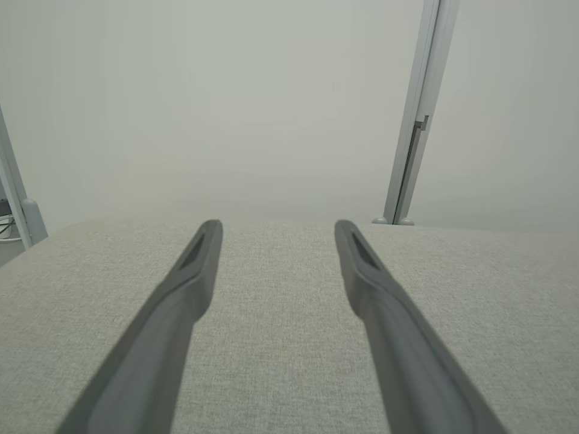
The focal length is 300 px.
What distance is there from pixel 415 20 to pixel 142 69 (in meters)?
0.60

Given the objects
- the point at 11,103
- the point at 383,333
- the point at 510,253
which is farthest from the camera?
the point at 11,103

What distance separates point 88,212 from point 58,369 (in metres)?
0.73

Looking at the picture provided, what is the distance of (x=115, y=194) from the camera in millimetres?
800

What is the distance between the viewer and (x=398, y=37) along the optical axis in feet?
1.98

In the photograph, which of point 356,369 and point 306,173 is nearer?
point 356,369

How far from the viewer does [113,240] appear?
0.41 meters

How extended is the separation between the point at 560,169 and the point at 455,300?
669 millimetres

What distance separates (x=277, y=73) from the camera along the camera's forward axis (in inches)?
25.38

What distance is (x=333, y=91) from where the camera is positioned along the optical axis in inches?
25.86

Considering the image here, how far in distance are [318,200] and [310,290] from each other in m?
0.48

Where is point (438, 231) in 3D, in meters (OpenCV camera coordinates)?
(0.232, 0.022, 0.465)

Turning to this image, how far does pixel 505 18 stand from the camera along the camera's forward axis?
0.58 meters

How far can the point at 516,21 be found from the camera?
0.58 m

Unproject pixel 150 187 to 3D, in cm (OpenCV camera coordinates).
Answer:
(-37.2, -8.0, 78.6)

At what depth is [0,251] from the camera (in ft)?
3.55

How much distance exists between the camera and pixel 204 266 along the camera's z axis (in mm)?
83

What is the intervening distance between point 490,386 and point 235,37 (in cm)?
69.9

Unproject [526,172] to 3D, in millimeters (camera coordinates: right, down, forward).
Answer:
(583, -109, 721)

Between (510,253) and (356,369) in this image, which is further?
(510,253)

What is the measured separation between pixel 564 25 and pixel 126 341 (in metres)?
0.89

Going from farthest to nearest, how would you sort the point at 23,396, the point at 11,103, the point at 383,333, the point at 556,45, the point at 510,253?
the point at 11,103, the point at 556,45, the point at 510,253, the point at 23,396, the point at 383,333
